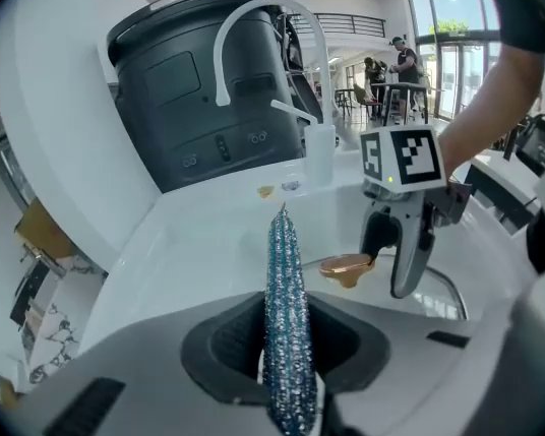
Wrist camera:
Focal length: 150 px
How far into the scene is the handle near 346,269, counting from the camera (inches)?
About 6.8 in
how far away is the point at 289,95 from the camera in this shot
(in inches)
About 17.6 in
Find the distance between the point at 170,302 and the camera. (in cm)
About 21.4 cm
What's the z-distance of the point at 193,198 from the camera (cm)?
About 35.3 cm
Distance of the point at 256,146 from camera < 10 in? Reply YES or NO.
NO
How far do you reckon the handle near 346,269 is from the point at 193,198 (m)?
About 0.358 m
